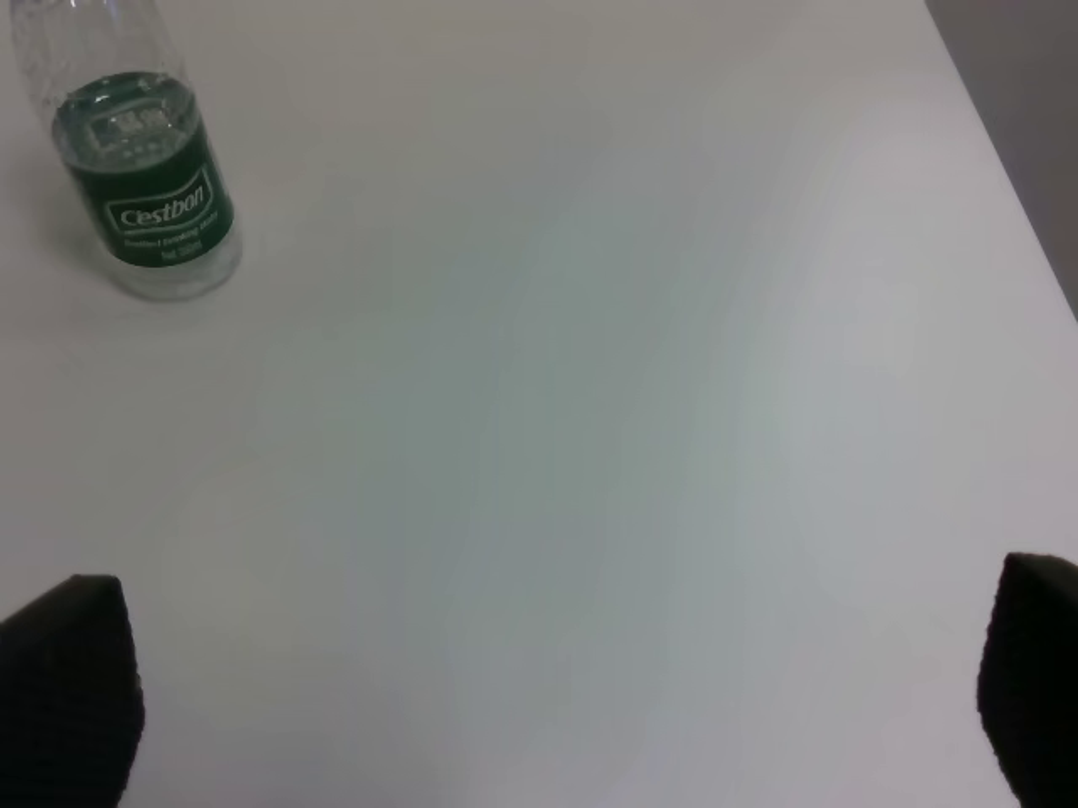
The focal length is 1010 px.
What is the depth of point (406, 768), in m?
0.311
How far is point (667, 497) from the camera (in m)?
0.373
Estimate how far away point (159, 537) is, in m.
0.359
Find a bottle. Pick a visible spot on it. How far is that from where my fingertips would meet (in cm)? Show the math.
Where the fingertips would meet: pixel (575, 670), depth ≈ 12.0 cm
Bottle: pixel (98, 59), depth ≈ 32.9 cm
Forward = object depth - fingertip depth = 32.9 - 12.0 = 20.9 cm
Right of the fingertips ≈ -14.5 cm
Down from the fingertips ≈ -14.3 cm
Distance = √(forward² + right² + down²) = √(20.9² + (-14.5)² + (-14.3)²) = 29.2 cm
